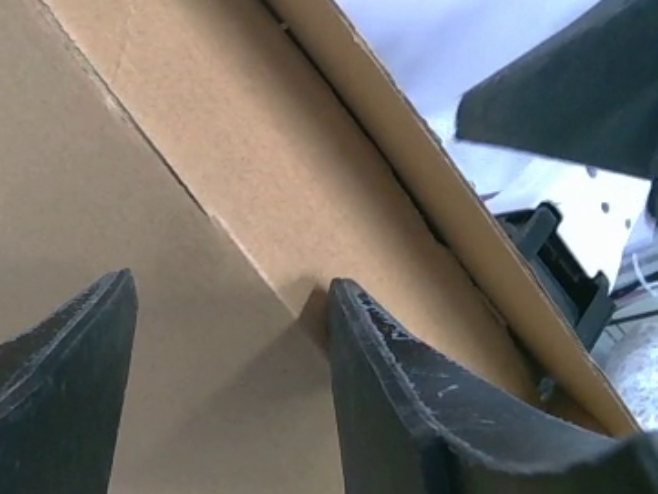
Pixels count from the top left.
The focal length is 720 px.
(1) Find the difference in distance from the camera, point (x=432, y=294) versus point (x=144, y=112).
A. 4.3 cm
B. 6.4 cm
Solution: A
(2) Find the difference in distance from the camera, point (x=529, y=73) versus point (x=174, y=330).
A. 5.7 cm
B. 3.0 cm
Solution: A
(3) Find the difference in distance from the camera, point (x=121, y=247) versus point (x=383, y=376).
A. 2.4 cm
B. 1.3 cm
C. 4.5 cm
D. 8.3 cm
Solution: C
